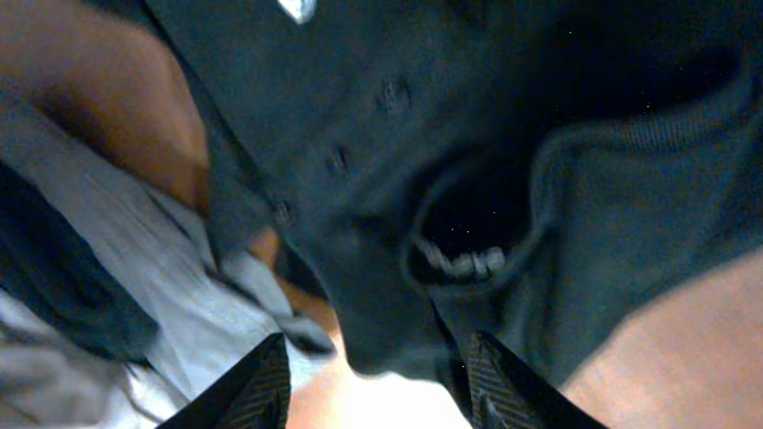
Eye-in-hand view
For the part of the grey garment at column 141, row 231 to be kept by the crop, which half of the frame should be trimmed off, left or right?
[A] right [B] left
[A]
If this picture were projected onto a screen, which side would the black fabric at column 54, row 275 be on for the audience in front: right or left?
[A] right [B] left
[B]
